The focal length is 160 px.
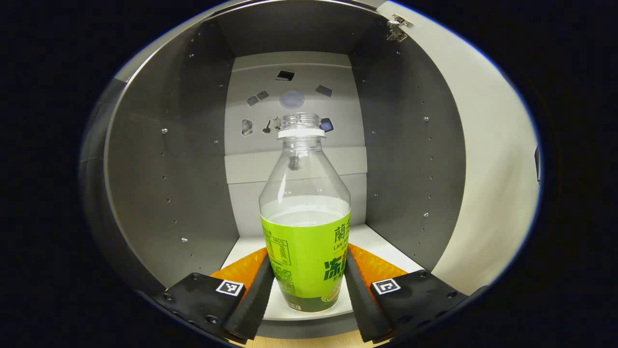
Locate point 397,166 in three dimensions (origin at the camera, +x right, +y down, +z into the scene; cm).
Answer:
(16.4, -1.8, 24.7)

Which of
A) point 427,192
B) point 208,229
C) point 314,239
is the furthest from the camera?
point 208,229

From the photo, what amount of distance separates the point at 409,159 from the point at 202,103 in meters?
0.387

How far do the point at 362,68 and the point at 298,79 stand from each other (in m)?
0.177

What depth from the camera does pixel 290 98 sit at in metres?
0.343

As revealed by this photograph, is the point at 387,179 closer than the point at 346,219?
No

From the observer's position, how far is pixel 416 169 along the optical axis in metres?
0.198

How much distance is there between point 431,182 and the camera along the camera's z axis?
16.5 cm

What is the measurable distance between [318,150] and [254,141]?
10.86 inches

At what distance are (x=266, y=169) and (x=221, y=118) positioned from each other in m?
0.185

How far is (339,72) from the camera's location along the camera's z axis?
0.349 m

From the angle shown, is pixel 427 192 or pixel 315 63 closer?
pixel 427 192

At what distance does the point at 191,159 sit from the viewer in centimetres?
19.5

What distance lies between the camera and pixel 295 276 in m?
0.087

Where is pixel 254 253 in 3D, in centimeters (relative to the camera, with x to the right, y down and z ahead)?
(-4.8, 8.0, 11.7)

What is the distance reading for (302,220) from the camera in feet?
0.276

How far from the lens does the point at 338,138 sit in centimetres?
35.6
